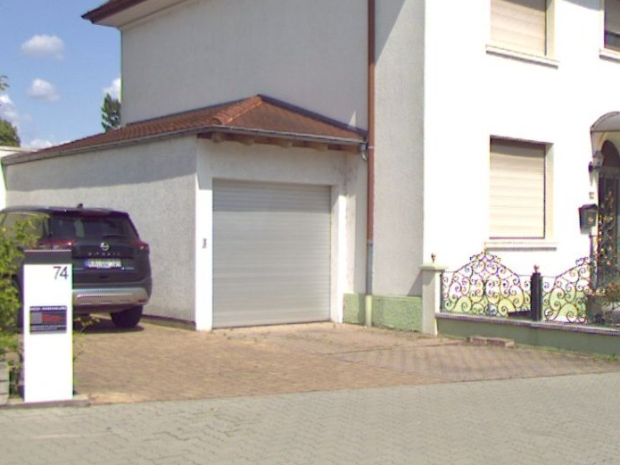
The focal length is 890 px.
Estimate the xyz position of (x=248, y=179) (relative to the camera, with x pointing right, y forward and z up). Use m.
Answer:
(-0.92, 13.24, 0.75)

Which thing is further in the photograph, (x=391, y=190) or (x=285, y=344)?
(x=391, y=190)

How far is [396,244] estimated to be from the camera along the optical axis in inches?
524

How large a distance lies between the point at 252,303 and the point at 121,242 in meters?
2.30

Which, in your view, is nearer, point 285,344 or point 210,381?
point 210,381

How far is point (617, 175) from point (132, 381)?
37.0 feet

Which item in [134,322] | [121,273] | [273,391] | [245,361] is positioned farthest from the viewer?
[134,322]

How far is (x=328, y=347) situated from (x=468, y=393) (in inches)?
119

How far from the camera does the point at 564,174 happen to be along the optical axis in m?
15.0

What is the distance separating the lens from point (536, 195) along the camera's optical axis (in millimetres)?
14791

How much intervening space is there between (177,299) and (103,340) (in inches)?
74.0

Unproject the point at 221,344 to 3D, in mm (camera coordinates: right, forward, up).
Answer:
(-1080, 10803, -1328)

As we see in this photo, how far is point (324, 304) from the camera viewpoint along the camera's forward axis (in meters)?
14.1

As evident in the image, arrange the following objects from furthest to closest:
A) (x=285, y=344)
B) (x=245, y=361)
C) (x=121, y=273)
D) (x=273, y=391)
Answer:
(x=121, y=273) → (x=285, y=344) → (x=245, y=361) → (x=273, y=391)

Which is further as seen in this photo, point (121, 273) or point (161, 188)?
point (161, 188)

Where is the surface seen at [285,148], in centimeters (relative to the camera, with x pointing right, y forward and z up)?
(-37, 1345, 123)

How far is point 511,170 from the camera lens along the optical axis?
47.3 feet

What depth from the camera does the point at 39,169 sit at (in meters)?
16.9

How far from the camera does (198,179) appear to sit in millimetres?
12483

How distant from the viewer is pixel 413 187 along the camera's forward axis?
1302 cm

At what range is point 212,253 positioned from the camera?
1264cm

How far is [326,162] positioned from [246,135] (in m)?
1.80

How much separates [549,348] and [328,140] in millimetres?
4526
